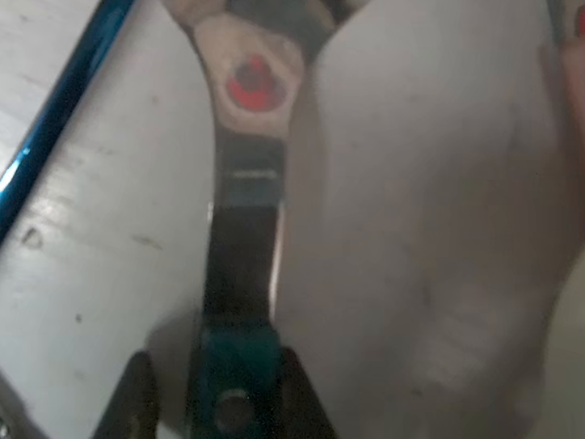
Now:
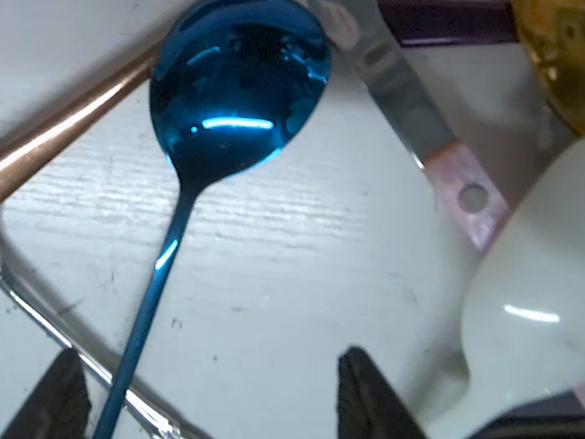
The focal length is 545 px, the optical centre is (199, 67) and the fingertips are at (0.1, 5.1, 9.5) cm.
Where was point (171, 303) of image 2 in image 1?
[38, 202]
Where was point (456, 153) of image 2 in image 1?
out of view
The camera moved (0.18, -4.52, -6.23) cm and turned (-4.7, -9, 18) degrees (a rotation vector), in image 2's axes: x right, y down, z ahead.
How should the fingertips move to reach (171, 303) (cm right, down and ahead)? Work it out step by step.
Same point in image 1: (38, 202)
Lens distortion: small, but non-square pixels can throw off triangulation
Depth by eye ~ 15.6 cm
Right of the camera ~ -0.8 cm
Down from the camera ~ 6.3 cm
Offset = (right, down, depth) - fingertips = (-0.8, 6.3, 15.6) - (0.1, 5.1, 9.5) = (-0.9, 1.2, 6.1) cm
If I closed now, would that point be between the fingertips? no
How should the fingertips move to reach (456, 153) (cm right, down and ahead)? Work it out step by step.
Same point in image 1: out of view, so can't triangulate
Depth by eye ~ 12.4 cm
Right of the camera ~ 5.9 cm
Down from the camera ~ 1.8 cm
Offset = (right, down, depth) - fingertips = (5.9, 1.8, 12.4) - (0.1, 5.1, 9.5) = (5.8, -3.3, 2.9) cm
If I closed now, would that point be between the fingertips? no
